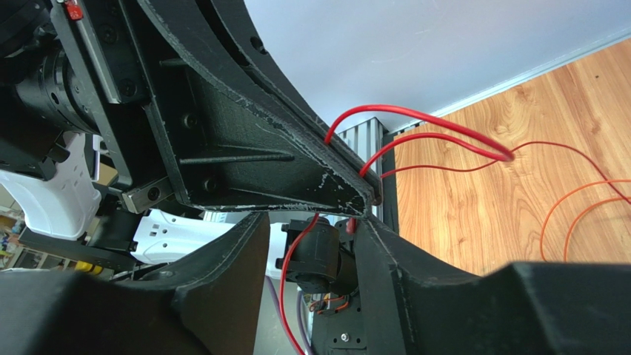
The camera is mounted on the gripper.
distance from the spot at <107, 134> to the spot at <552, 38>? I need it in metres. Return JSON.
Answer:
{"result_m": 0.564}
How much distance separates the camera from the spot at <321, 135>? I need it in metres. Return JSON.
Answer:
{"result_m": 0.120}
Quick one: depth of the spot at <541, 132>? I need it in metres. Return JSON.
Answer:
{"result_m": 0.406}
what is distance of the spot at <149, 176> to the camera
I need it in metres. Return JSON.
Answer:
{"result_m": 0.138}
What distance separates the spot at <552, 38> from the camera? I need it in metres. Return JSON.
Answer:
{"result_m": 0.451}
Guess how far the spot at <107, 134> is from the lens. I need it in metres. Return JSON.
Answer:
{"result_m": 0.125}
